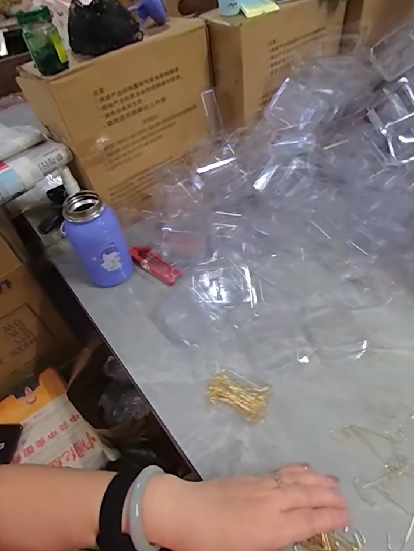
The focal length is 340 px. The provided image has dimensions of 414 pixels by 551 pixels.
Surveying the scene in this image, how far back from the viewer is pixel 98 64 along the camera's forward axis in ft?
1.582

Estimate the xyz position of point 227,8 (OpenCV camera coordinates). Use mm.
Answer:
(33, -432, 551)

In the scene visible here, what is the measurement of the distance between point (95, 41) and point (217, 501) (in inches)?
23.65

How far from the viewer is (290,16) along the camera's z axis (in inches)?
22.39

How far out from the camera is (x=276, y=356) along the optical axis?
1.434 feet

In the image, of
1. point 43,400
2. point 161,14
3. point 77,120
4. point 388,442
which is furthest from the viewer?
point 43,400

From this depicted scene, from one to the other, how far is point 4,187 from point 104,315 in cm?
23.4

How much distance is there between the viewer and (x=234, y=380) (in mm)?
418

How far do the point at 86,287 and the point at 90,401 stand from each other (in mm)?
340

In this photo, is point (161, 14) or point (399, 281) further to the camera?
point (161, 14)

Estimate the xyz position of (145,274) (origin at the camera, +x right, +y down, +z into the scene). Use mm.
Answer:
(-104, -1, 577)

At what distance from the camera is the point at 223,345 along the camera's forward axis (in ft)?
1.506

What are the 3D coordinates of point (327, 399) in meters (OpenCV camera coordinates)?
(0.141, 0.145, 0.396)

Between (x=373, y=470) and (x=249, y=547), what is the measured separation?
152mm

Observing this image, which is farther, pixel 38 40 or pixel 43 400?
pixel 43 400

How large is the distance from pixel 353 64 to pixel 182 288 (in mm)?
487

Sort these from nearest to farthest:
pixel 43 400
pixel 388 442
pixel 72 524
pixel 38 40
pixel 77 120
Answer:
pixel 72 524 → pixel 388 442 → pixel 38 40 → pixel 77 120 → pixel 43 400

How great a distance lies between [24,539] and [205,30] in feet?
2.281

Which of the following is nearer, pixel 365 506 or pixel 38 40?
pixel 365 506

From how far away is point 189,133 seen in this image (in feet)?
2.081

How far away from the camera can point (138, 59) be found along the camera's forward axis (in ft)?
1.691

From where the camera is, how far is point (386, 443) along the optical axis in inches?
14.17

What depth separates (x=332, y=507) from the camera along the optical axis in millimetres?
305
